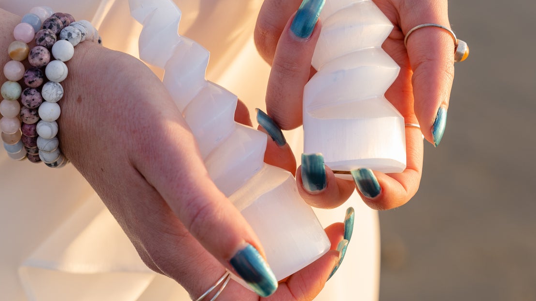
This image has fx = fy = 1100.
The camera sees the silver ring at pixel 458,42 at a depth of 47.9 centimetres.
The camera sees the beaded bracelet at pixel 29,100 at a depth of 43.1 centimetres.
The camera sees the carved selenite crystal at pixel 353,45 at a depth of 44.4 centimetres.
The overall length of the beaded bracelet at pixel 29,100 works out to 6.0 centimetres.
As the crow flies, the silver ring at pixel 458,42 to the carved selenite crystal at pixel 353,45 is 5.9 centimetres.
